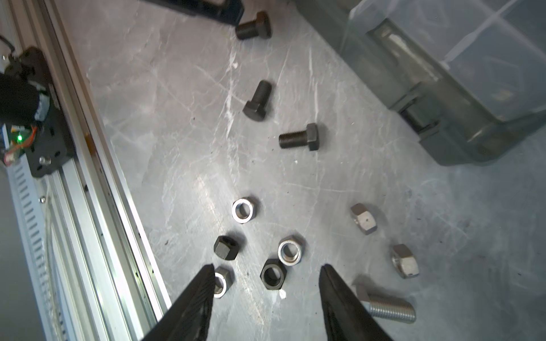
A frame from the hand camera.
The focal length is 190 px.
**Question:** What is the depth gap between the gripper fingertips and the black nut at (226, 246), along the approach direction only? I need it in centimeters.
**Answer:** 7.5 centimeters

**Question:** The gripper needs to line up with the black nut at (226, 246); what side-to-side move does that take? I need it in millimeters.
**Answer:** left by 38 millimeters

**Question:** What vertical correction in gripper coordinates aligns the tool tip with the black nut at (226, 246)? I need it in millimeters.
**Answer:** down by 67 millimeters

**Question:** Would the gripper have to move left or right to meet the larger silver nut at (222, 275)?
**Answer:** left

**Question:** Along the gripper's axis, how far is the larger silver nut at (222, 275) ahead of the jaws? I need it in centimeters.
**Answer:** 6.9 centimeters

